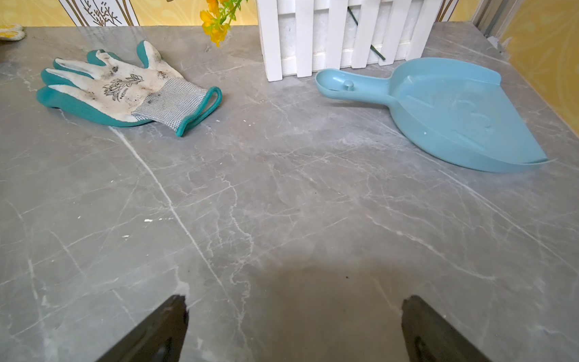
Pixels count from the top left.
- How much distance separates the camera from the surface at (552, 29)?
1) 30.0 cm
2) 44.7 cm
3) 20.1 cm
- 1
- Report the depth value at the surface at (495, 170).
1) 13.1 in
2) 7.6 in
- 2
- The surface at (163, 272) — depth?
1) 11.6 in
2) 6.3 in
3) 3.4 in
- 2
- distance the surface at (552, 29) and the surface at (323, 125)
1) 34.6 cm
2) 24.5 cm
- 1
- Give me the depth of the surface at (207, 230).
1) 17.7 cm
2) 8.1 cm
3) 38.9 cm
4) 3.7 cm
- 1
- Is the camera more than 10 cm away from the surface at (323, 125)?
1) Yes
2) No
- 1
